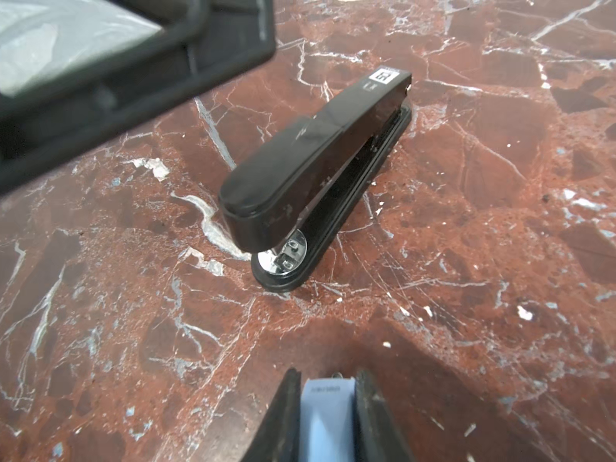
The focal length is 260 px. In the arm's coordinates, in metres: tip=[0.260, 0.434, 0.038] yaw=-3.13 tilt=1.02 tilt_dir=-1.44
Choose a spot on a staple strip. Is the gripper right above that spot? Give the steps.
Staple strip: at (327, 407)
Spot straight below the gripper: (321, 381)
Offset right in the picture ~ 0.004 m
Offset up in the picture ~ -0.007 m
Picture right, in the arm's axes = (cos(yaw), sin(yaw)) = (cos(-3.13), sin(-3.13)) = (-1.000, -0.012)
Picture up, in the arm's axes = (-sin(yaw), cos(yaw)) = (0.012, -1.000)
Move = offset right * picture right + offset up * picture up = 0.004 * (-1.000, -0.012) + (-0.007) * (0.012, -1.000) = (-0.004, 0.007) m
New position = tip + move = (0.260, 0.434) + (-0.004, 0.007) = (0.256, 0.441) m
Length of the move = sqrt((-0.004)**2 + 0.007**2) = 0.008 m
Lined up (within 0.02 m)? 0.008 < 0.02, so yes
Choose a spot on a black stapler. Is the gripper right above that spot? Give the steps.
Black stapler: at (317, 159)
Spot straight below the gripper: (321, 381)
Offset right in the picture ~ 0.003 m
Offset up in the picture ~ 0.078 m
Picture right, in the arm's axes = (cos(yaw), sin(yaw)) = (cos(-3.13), sin(-3.13)) = (-1.000, -0.012)
Picture up, in the arm's axes = (-sin(yaw), cos(yaw)) = (0.012, -1.000)
Move = offset right * picture right + offset up * picture up = 0.003 * (-1.000, -0.012) + 0.078 * (0.012, -1.000) = (-0.002, -0.078) m
New position = tip + move = (0.260, 0.434) + (-0.002, -0.078) = (0.258, 0.356) m
Length of the move = sqrt((-0.002)**2 + (-0.078)**2) = 0.078 m
Lined up (within 0.02 m)? 0.078 >= 0.02, so no
